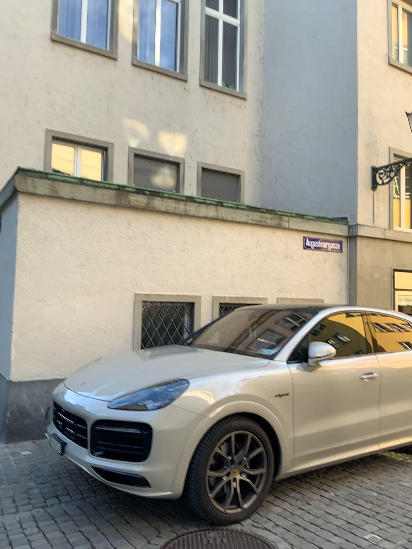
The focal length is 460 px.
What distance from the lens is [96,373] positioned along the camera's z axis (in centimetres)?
389

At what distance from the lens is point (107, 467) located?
3115 millimetres

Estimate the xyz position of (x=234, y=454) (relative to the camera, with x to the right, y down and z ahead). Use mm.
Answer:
(213, 1380, 3383)

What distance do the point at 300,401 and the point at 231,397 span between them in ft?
2.34

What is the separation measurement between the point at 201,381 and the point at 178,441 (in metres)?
0.49

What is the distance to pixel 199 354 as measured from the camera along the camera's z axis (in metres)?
3.98

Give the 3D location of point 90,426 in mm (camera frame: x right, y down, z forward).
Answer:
(-821, 1130, 3258)

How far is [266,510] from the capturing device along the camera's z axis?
349cm

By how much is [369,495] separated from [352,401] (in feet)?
2.47

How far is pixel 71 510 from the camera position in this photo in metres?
3.54

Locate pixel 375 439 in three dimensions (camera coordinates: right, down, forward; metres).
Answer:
(1.56, 1.57, 4.18)

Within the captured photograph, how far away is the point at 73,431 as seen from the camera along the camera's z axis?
3.49 m

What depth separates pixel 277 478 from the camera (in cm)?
360

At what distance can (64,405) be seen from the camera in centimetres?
360

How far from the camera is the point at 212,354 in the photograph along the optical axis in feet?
13.1
